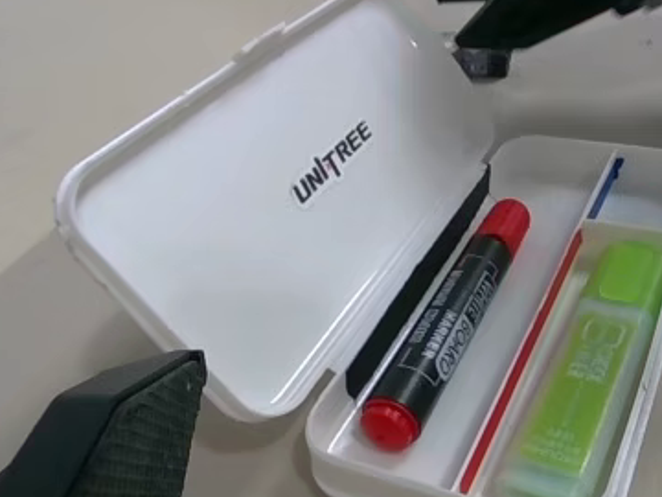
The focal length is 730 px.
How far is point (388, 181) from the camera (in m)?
0.257
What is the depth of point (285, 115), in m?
0.229
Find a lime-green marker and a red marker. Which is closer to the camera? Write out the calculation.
Lime-green marker: at (591, 374), depth ≈ 20.8 cm
Red marker: at (447, 324), depth ≈ 23.6 cm
Comparison: 20.8 < 23.6
Answer: lime-green marker
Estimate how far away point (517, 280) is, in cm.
27.3
